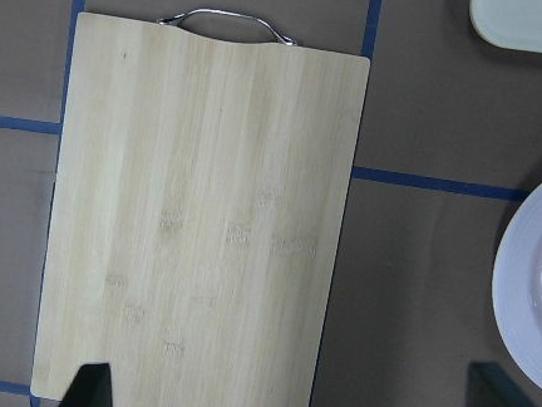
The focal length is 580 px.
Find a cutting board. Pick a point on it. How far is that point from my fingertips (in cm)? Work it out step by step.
Where the fingertips would meet: at (284, 378), depth ≈ 16.0 cm
Cutting board: at (206, 148), depth ≈ 48.7 cm
Ahead = object depth - fingertip depth = 48.7 - 16.0 = 32.7 cm
Right of the fingertips ≈ -4.0 cm
Down from the fingertips ≈ -7.5 cm
Distance = √(ahead² + right² + down²) = √(32.7² + (-4.0)² + (-7.5)²) = 33.8 cm
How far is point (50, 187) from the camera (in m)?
0.503
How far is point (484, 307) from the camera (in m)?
0.503
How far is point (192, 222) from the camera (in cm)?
49.3
